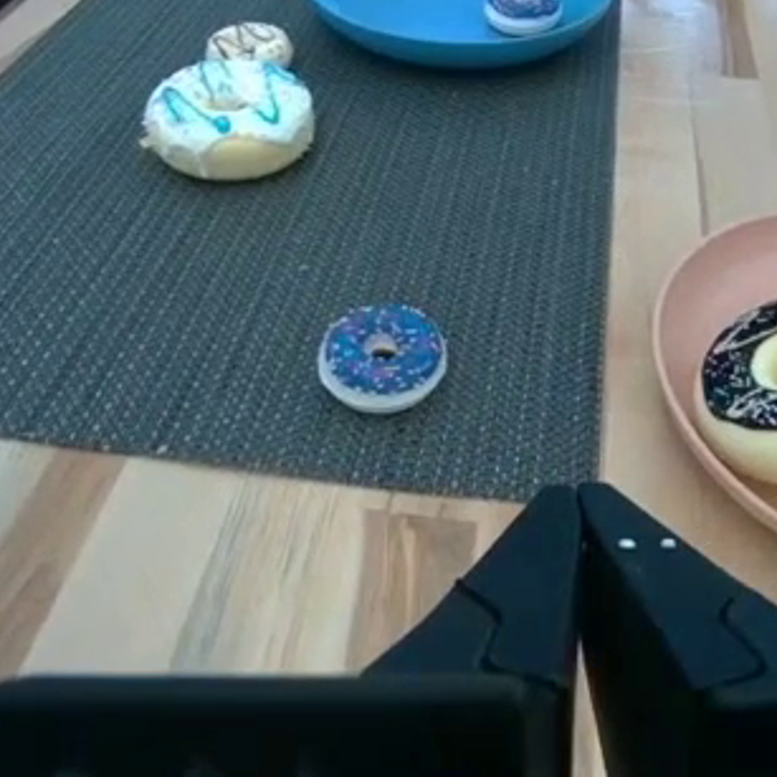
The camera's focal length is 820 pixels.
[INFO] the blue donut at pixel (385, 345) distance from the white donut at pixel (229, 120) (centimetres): 16.5
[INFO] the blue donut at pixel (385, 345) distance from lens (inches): 12.5
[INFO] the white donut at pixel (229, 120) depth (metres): 0.398
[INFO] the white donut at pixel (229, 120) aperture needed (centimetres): 8.1
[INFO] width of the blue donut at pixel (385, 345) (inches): 1.8
